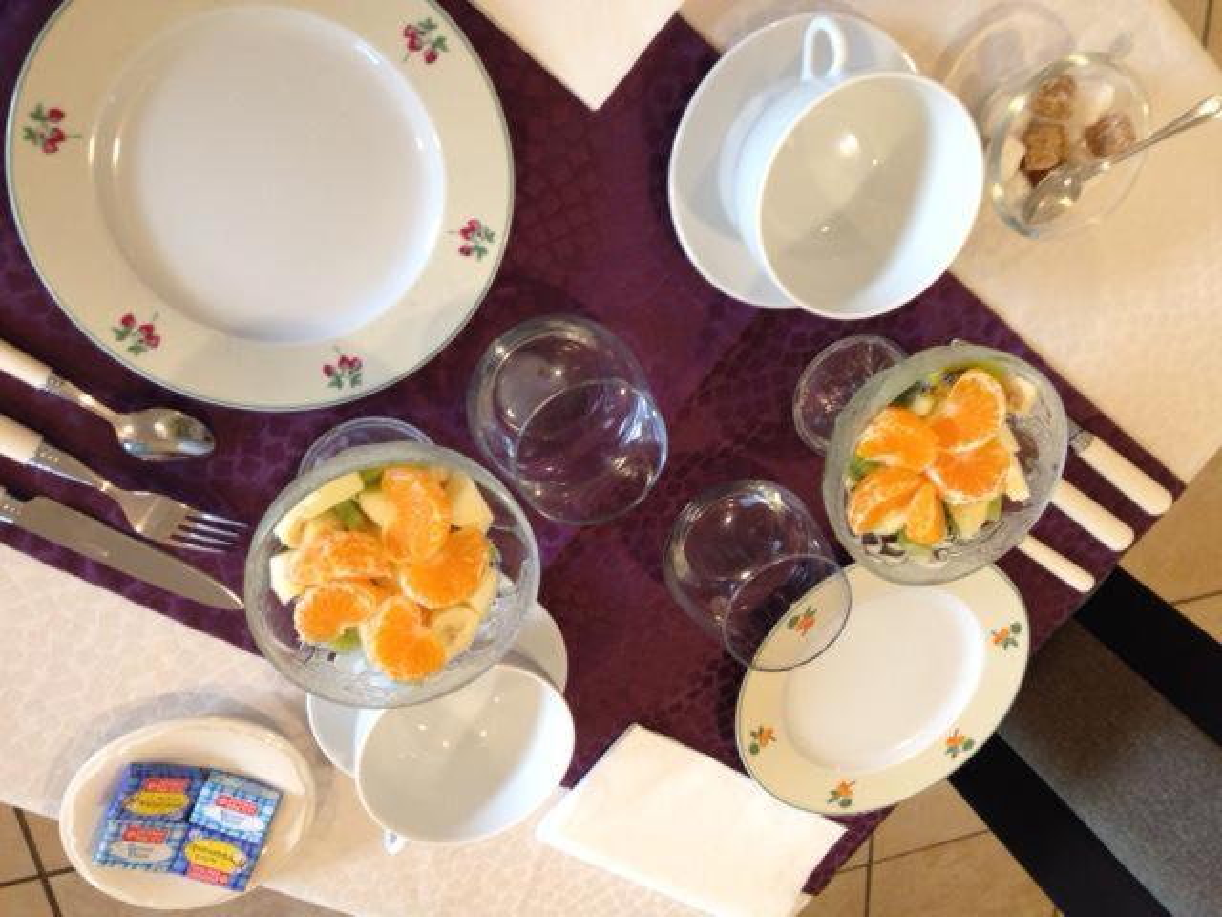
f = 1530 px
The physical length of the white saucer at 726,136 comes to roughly 128 mm.
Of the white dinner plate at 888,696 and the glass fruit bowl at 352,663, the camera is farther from the white dinner plate.
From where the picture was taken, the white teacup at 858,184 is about 723 mm away.
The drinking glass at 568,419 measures 85 mm across.
